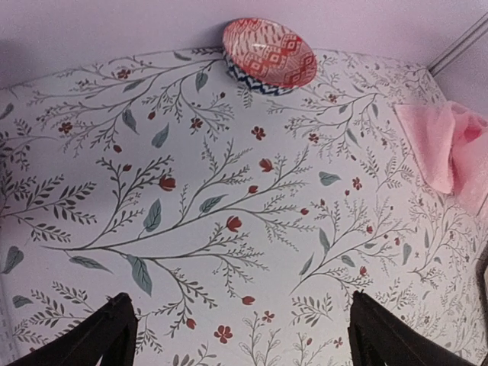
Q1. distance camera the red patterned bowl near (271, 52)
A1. About 0.319 meters.

